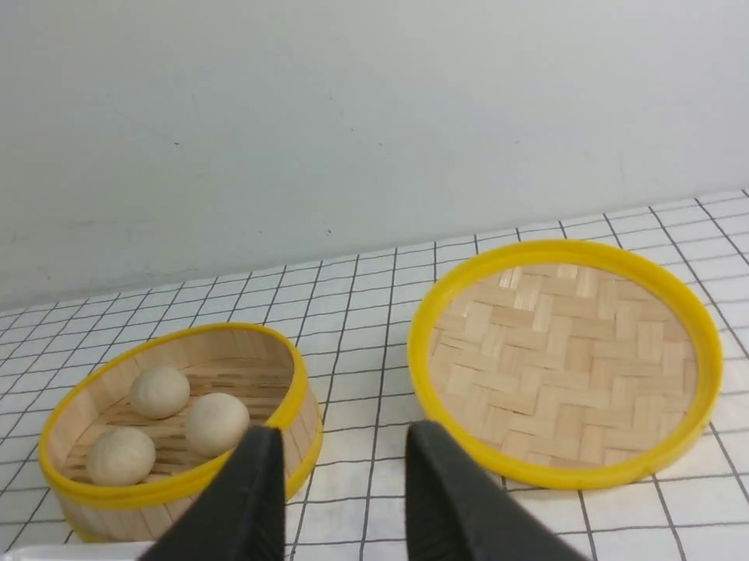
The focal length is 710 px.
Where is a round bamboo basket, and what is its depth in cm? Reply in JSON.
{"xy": [564, 349], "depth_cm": 54.3}
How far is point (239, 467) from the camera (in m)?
0.099
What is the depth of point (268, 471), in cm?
10.3
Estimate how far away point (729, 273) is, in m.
0.633
